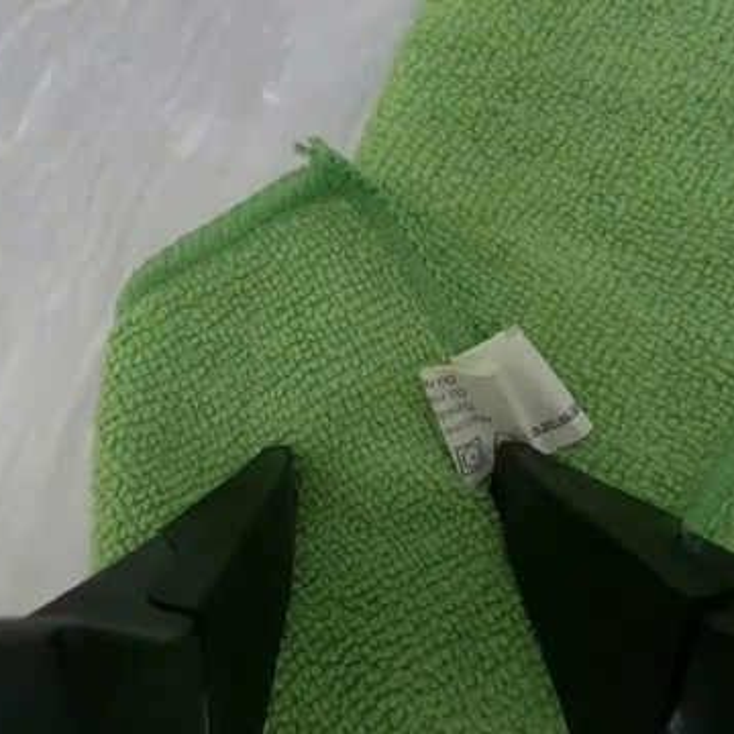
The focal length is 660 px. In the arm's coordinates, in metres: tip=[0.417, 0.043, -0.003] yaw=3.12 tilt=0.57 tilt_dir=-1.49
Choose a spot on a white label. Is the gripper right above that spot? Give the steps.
White label: at (504, 408)
Where the gripper would land: (394, 487)
Gap right in the image ≈ 0.019 m
Gap up in the image ≈ 0.013 m
Image right, in the arm's axes = (cos(yaw), sin(yaw)) = (cos(3.12), sin(3.12)) = (-1.000, 0.022)
Image up, in the arm's axes = (-sin(yaw), cos(yaw)) = (-0.022, -1.000)
Move = gap right * image right + gap up * image up = 0.019 * (-1.000, 0.022) + 0.013 * (-0.022, -1.000) = (-0.019, -0.013) m
New position = tip + move = (0.417, 0.043) + (-0.019, -0.013) = (0.398, 0.030) m
Distance to move = sqrt((-0.019)^2 + (-0.013)^2) = 0.023 m
Lined up (within 0.02 m)? 0.023 >= 0.02, so no
